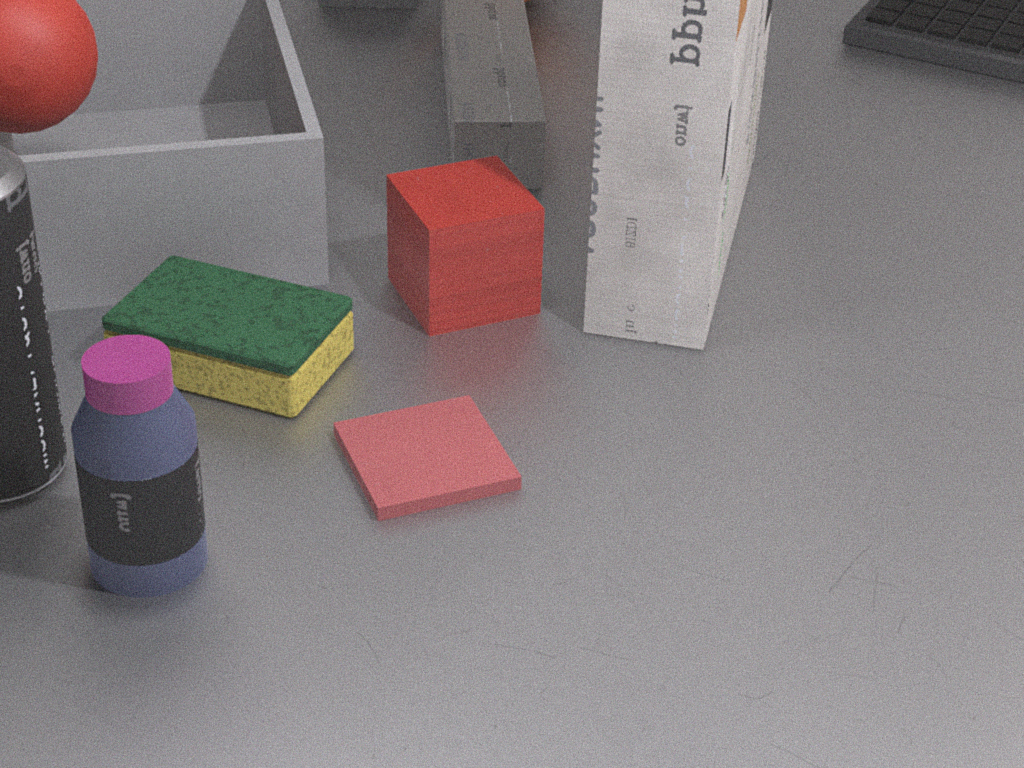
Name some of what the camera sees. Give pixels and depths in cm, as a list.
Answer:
- bottle (138, 470): 60.4 cm
- cube (464, 244): 76.4 cm

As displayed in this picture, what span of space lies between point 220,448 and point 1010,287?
379mm

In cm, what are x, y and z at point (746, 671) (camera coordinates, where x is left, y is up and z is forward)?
(-8.1, -10.0, 61.3)

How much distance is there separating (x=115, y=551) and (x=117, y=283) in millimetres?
200

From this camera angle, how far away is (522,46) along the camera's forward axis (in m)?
0.949

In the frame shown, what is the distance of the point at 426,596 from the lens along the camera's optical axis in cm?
64.1

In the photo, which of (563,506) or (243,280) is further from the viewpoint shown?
(243,280)

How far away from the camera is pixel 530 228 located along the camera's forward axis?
773 millimetres

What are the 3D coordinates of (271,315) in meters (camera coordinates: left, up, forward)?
(0.101, 0.029, 0.743)

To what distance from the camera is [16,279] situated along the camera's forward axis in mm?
630

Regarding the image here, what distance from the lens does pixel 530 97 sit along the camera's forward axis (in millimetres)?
897

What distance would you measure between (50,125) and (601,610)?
36.5 centimetres

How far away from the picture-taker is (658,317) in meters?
0.775

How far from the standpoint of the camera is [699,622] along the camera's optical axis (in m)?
0.633

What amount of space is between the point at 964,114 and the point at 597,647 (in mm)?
490

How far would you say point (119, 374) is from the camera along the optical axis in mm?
595

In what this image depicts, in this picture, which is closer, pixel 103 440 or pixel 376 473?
pixel 103 440

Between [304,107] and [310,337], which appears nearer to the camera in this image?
[310,337]
